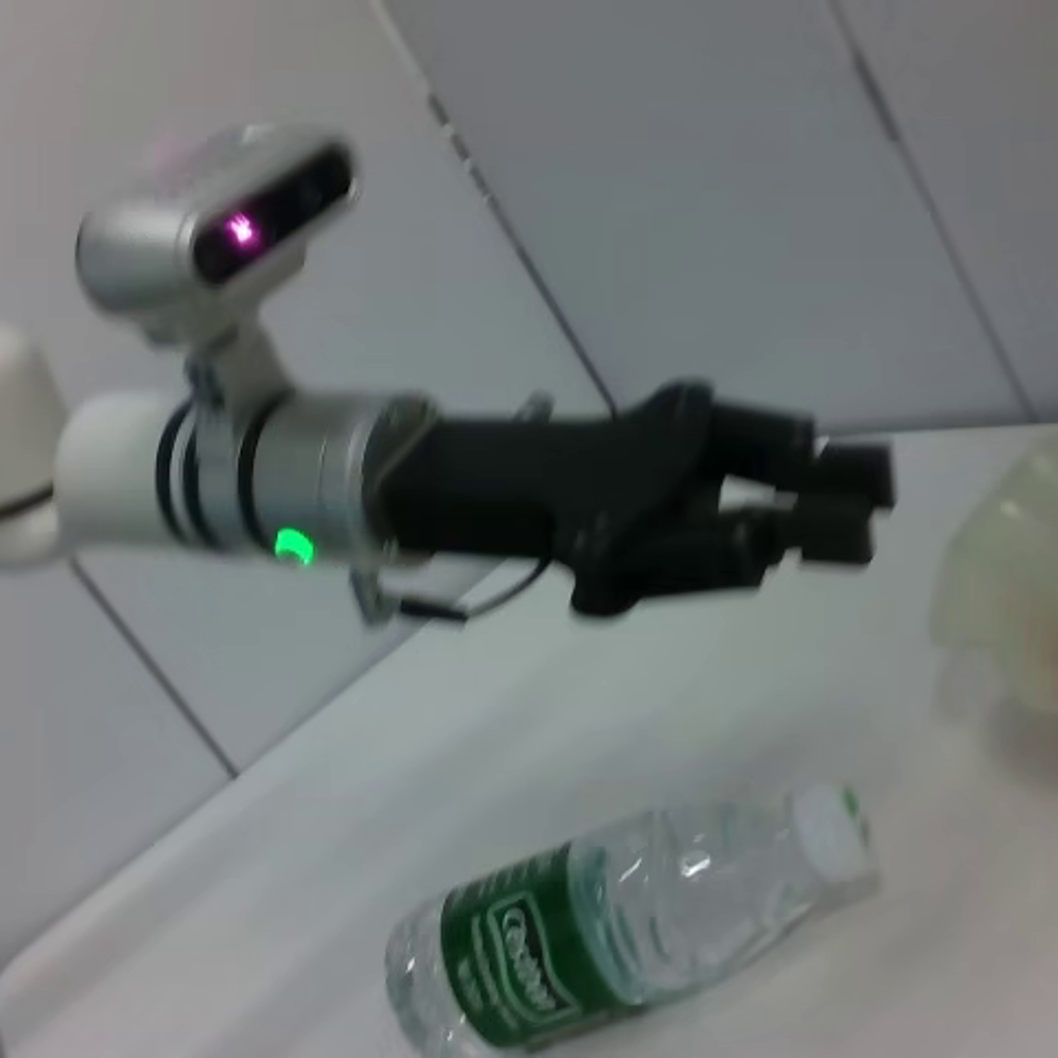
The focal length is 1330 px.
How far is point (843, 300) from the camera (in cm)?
78.2
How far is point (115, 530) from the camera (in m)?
0.470
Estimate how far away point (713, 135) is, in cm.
77.8
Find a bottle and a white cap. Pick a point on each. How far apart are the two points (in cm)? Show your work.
Bottle: at (655, 904), depth: about 44.6 cm
White cap: at (832, 832), depth: about 43.3 cm
Difference in the image plane: about 6.2 cm
Depth difference = 44.6 - 43.3 = 1.3 cm
Total distance = sqrt(difference in the image plane^2 + depth difference^2) = sqrt(6.2^2 + 1.3^2) = 6.3 cm
